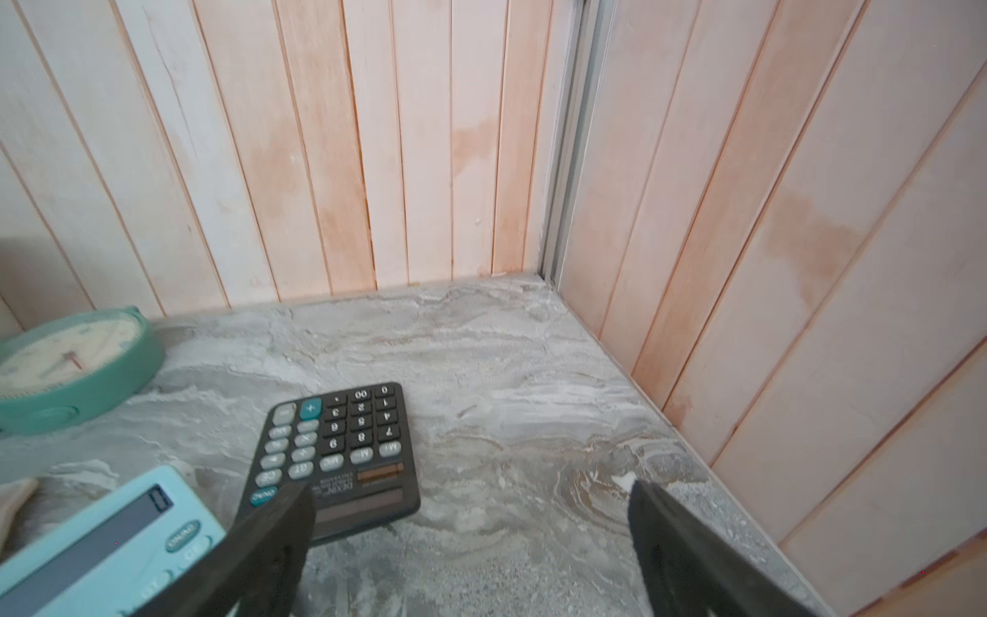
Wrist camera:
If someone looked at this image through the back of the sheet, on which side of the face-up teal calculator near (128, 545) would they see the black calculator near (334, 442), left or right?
Left.

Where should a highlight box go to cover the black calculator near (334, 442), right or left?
Left.

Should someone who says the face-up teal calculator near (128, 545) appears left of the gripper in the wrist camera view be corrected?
No.

